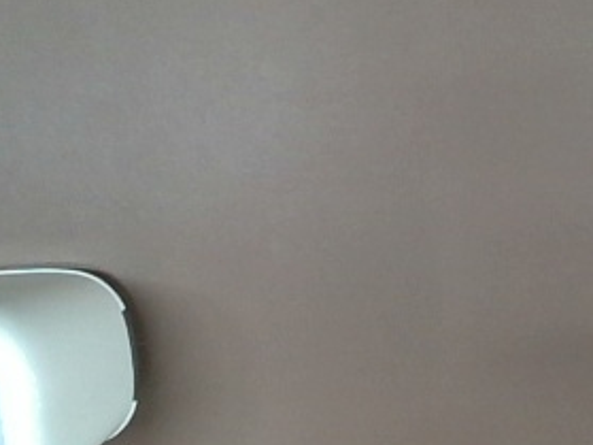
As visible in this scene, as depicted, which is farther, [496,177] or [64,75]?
[64,75]

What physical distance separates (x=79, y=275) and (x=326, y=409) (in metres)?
0.210

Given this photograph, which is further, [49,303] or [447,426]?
[447,426]

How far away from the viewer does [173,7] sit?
0.624 meters

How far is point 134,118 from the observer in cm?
63.4

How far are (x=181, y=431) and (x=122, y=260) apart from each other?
0.138 m

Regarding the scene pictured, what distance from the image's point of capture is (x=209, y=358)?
2.089 ft

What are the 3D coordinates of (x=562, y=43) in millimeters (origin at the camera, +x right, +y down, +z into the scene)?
(192, -129, 583)

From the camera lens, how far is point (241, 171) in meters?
0.624

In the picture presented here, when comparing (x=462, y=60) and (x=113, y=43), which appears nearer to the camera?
(x=462, y=60)

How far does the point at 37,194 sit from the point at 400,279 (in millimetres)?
281

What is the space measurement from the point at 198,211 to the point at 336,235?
105 millimetres

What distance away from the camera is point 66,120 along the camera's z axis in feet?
2.105

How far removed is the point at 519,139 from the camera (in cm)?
59.1

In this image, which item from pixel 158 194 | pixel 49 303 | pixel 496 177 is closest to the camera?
pixel 49 303

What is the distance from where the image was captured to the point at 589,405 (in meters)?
0.594

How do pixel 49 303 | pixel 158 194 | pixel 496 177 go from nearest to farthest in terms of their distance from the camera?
1. pixel 49 303
2. pixel 496 177
3. pixel 158 194

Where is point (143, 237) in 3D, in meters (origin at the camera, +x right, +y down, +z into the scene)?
(-0.113, 0.012, 0.639)

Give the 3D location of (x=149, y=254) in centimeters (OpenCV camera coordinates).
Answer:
(-10.9, 2.5, 63.9)

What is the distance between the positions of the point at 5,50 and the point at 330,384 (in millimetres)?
346

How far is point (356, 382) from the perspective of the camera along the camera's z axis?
62.0 cm

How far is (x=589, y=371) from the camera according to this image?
1.944ft

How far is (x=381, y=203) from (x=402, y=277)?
0.058 metres
